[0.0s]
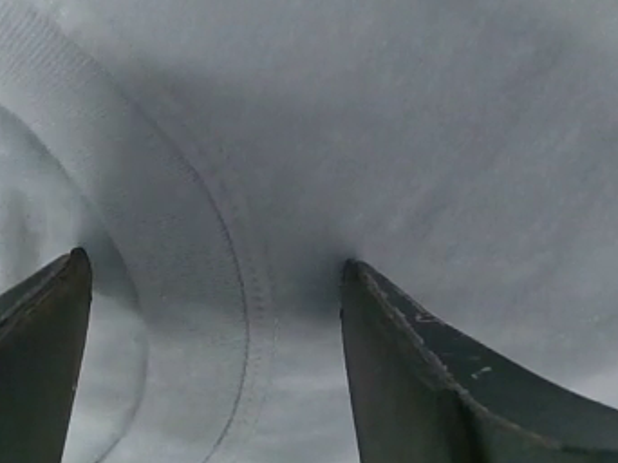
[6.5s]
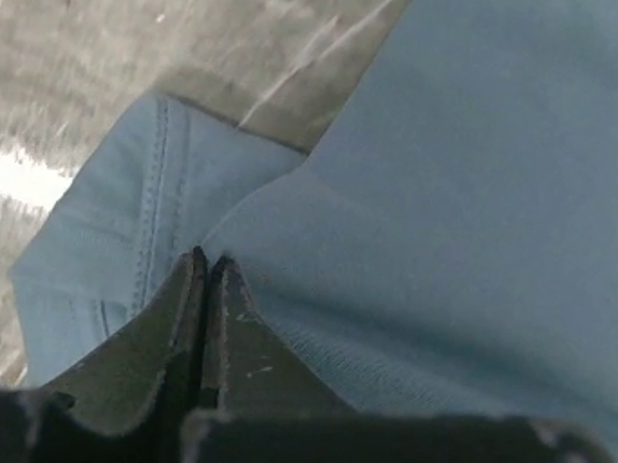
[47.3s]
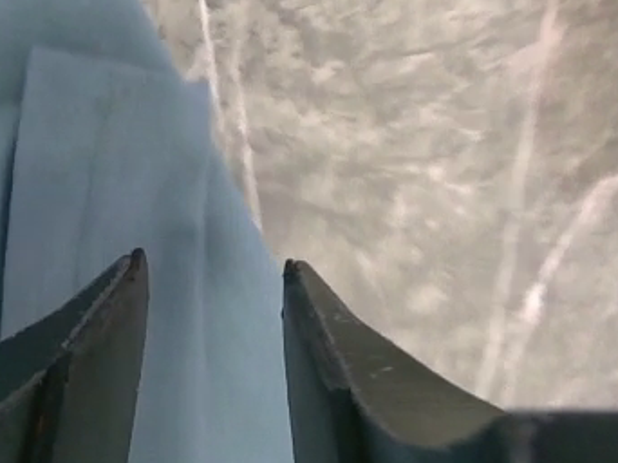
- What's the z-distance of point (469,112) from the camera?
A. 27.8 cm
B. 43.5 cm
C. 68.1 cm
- A. 27.8 cm
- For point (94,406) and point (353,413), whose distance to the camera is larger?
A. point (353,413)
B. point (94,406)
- B. point (94,406)
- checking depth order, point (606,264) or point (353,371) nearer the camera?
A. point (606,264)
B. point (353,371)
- B. point (353,371)
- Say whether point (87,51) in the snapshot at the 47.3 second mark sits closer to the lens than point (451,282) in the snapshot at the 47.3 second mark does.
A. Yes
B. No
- A. Yes
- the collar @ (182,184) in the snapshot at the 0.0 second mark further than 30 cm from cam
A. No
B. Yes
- A. No
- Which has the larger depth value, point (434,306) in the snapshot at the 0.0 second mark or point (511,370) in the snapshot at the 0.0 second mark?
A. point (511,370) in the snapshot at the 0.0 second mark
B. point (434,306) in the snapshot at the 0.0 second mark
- B. point (434,306) in the snapshot at the 0.0 second mark
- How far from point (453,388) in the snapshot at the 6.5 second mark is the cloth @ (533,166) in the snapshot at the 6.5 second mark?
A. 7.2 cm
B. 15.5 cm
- A. 7.2 cm
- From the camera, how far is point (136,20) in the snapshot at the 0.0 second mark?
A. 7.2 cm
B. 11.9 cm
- B. 11.9 cm
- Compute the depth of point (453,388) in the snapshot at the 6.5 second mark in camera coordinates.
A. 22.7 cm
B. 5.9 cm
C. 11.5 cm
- A. 22.7 cm
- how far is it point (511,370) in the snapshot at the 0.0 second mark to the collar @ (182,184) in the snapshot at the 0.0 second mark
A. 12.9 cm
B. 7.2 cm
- B. 7.2 cm
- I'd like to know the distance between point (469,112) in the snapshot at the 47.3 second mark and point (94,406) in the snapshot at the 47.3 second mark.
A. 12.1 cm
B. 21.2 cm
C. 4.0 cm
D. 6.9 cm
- B. 21.2 cm
